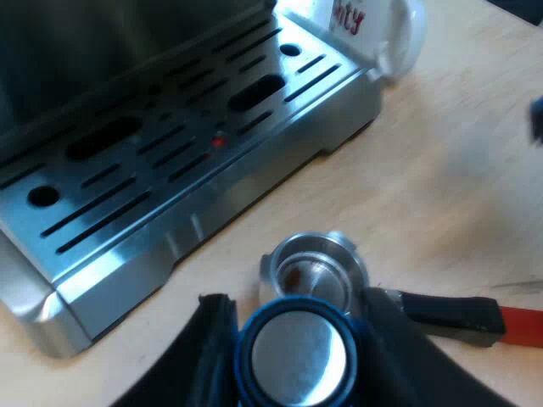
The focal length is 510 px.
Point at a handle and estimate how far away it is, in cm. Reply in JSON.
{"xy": [472, 320], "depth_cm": 32.4}
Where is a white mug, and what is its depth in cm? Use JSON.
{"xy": [385, 30], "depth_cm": 47.1}
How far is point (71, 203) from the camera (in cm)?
31.4
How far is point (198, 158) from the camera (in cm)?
34.7
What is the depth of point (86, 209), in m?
0.315
